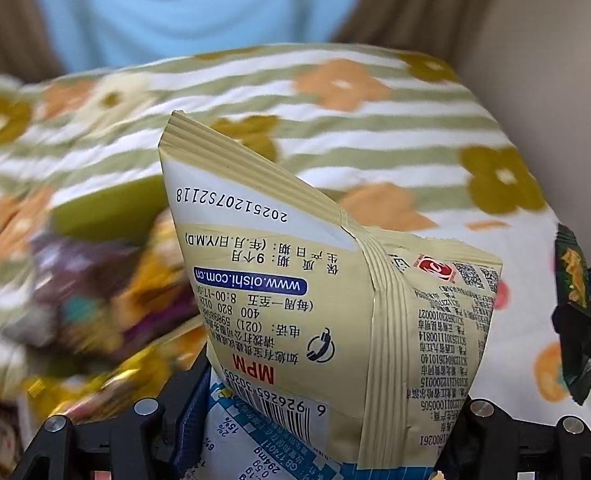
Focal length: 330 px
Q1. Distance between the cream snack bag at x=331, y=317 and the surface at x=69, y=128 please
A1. 1076 mm

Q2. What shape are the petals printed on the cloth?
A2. Rounded

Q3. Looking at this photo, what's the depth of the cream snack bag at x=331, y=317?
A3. 66 mm

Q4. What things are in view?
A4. A cream and blue bag in a black gripper, a green box of colorful wrapped packages, a dark green item at the right edge, and a striped floral cloth.

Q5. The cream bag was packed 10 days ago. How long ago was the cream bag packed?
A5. 10 days ago

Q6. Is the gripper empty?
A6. No, it's holding a bag.

